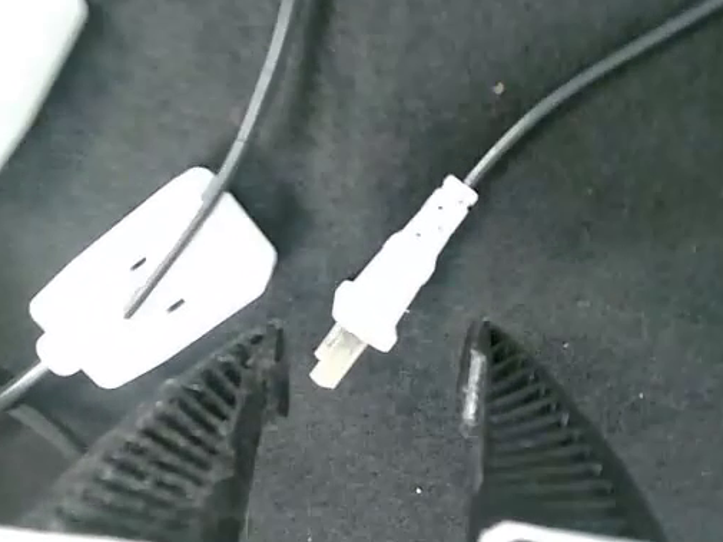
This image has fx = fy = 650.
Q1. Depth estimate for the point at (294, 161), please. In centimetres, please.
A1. 14.6 cm.

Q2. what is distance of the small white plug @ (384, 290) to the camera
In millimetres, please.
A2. 139 mm.

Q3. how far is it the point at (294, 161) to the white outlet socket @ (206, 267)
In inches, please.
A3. 1.2 in.

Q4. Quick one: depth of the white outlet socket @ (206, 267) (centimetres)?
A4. 13.8 cm.

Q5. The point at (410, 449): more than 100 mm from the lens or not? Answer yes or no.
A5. Yes.

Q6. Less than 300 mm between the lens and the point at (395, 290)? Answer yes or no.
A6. Yes.

